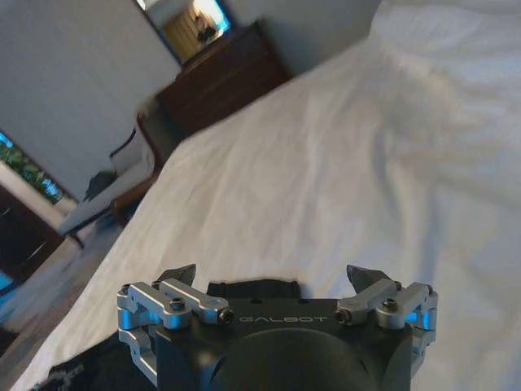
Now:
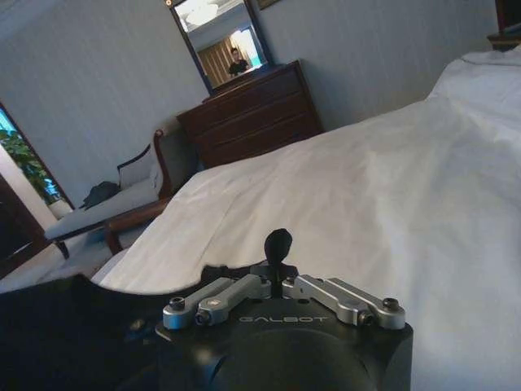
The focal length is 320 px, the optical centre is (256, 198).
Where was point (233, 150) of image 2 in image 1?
[214, 118]
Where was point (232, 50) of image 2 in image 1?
[196, 18]
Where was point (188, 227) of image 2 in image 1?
[177, 185]
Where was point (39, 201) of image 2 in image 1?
[43, 203]
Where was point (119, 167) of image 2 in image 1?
[111, 156]
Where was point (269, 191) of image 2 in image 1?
[237, 143]
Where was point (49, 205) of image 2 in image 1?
[53, 205]
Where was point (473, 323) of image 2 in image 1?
[342, 189]
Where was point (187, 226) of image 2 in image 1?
[177, 185]
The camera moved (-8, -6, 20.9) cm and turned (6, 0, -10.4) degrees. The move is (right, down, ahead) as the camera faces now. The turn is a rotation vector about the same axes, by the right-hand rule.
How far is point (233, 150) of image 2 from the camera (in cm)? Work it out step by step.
Same point in image 1: (214, 118)
Lens distortion: small
With the camera's turn undone = (214, 118) rotated by (-6, 0, 10.4) degrees = (227, 147)
Parallax in x = 227 - 233 = -6 px, too small to triangulate
Depth ≈ 288.0 cm
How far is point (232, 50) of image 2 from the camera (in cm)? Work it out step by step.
Same point in image 1: (196, 18)
Lens distortion: small
With the camera's turn undone = (196, 18) rotated by (-6, 0, 10.4) degrees = (228, 52)
Parallax in x = 228 - 232 = -4 px, too small to triangulate
Depth ≈ 295.7 cm
